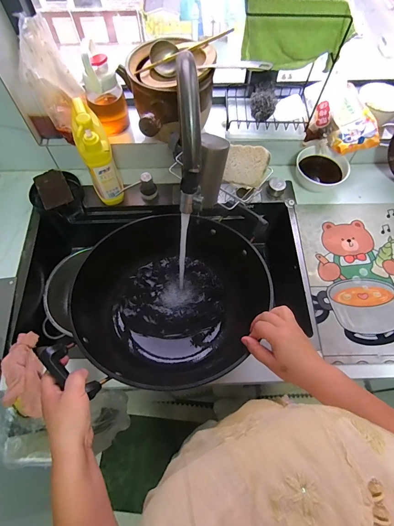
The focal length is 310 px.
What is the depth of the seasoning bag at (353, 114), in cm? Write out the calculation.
Edge pixels: (346, 82), (346, 154)
Real size: about 18.0 cm
Size in the image = 154 - 82 = 72 px
Depth = focal length * real size / size in the image = 310 * 18.0 / 72 = 77.5 cm
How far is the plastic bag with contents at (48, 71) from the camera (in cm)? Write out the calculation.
Edge pixels: (22, 13), (73, 144)
Real size: about 31.6 cm
Size in the image = sqrt((73 - 22)^2 + (144 - 13)^2) = 141 px
Depth = focal length * real size / size in the image = 310 * 31.6 / 141 = 69.5 cm
